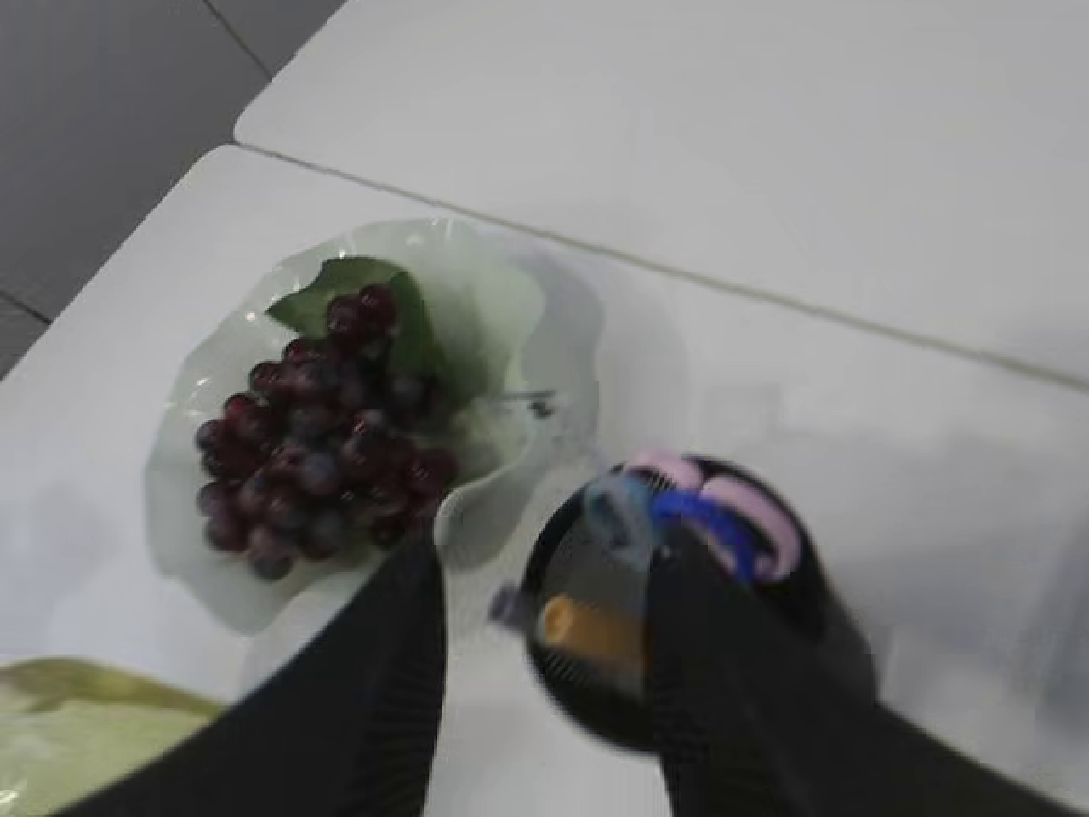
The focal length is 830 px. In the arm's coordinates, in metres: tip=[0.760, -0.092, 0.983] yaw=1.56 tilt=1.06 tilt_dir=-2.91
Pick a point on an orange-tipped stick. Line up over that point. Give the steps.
Orange-tipped stick: pixel (587, 628)
Going straight down, the gripper lands at: (770, 764)
Gap right in the picture ≈ -0.024 m
Gap up in the picture ≈ 0.017 m
Picture right, in the arm's axes = (cos(yaw), sin(yaw)) = (cos(1.56), sin(1.56)) = (0.011, 1.000)
Picture up, in the arm's axes = (-sin(yaw), cos(yaw)) = (-1.000, 0.011)
Move = gap right × picture right + gap up × picture up = -0.024 × (0.011, 1.000) + 0.017 × (-1.000, 0.011) = (-0.017, -0.024) m
Target = tip + move = (0.760, -0.092) + (-0.017, -0.024) = (0.743, -0.116) m
Distance to move = √((-0.017)² + (-0.024)²) = 0.029 m
Lined up before moving (within 0.02 m)? 0.029 ≥ 0.02, so no
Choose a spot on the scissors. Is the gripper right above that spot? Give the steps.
Scissors: pixel (715, 513)
Going straight down, the gripper lands at: (770, 764)
Gap right in the picture ≈ 0.012 m (measured parallel to the ground, though from here the point appears left of the landing spot)
Gap up in the picture ≈ 0.039 m
Picture right, in the arm's axes = (cos(yaw), sin(yaw)) = (cos(1.56), sin(1.56)) = (0.011, 1.000)
Picture up, in the arm's axes = (-sin(yaw), cos(yaw)) = (-1.000, 0.011)
Move = gap right × picture right + gap up × picture up = 0.012 × (0.011, 1.000) + 0.039 × (-1.000, 0.011) = (-0.039, 0.012) m
Target = tip + move = (0.760, -0.092) + (-0.039, 0.012) = (0.721, -0.080) m
Distance to move = √((-0.039)² + 0.012²) = 0.041 m
Lined up (within 0.02 m)? 0.041 ≥ 0.02, so no
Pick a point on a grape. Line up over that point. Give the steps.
Grape: pixel (325, 450)
Going straight down, the gripper lands at: (770, 764)
Gap right in the picture ≈ -0.160 m
Gap up in the picture ≈ 0.128 m
Picture right, in the arm's axes = (cos(yaw), sin(yaw)) = (cos(1.56), sin(1.56)) = (0.011, 1.000)
Picture up, in the arm's axes = (-sin(yaw), cos(yaw)) = (-1.000, 0.011)
Move = gap right × picture right + gap up × picture up = -0.160 × (0.011, 1.000) + 0.128 × (-1.000, 0.011) = (-0.130, -0.159) m
Target = tip + move = (0.760, -0.092) + (-0.130, -0.159) = (0.630, -0.251) m
Distance to move = √((-0.130)² + (-0.159)²) = 0.205 m
Lined up before moving (within 0.02 m)? 0.205 ≥ 0.02, so no
